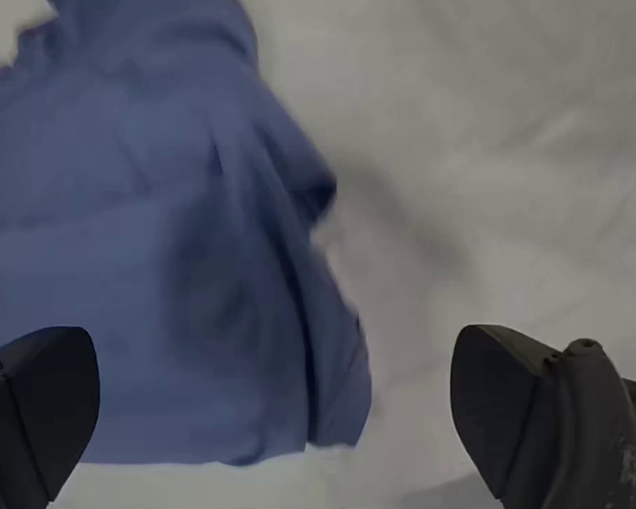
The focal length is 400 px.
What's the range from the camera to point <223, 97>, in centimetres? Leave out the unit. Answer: 21.8
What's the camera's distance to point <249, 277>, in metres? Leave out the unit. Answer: 0.200
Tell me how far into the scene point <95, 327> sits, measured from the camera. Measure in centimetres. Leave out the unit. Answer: 20.5
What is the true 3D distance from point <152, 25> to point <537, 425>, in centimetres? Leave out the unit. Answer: 31.0
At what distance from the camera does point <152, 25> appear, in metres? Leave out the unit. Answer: 0.240
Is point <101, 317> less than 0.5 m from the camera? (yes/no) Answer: Yes.
